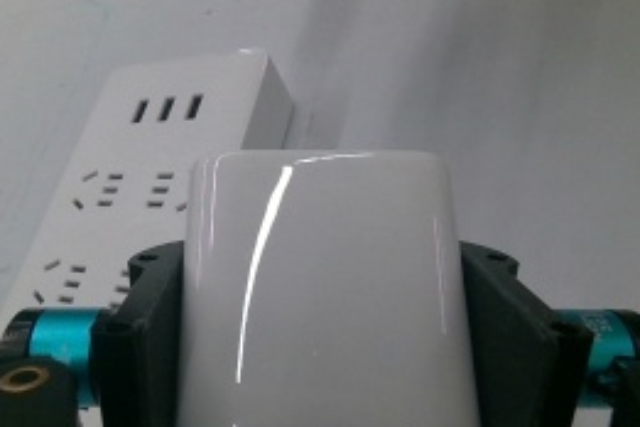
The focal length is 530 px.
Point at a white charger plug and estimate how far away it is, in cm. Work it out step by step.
Pixel: (320, 315)
Endpoints: (185, 296), (464, 296)
Span in the image = 464 - 185 = 279 px
Actual span ≈ 4.1 cm
Depth = focal length × actual span / span in the image = 530 × 4.1 / 279 = 7.8 cm
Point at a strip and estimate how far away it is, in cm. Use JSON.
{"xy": [155, 177], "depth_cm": 21.1}
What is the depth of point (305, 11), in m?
0.27
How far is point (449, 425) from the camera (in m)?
0.07
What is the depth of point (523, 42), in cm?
21.0
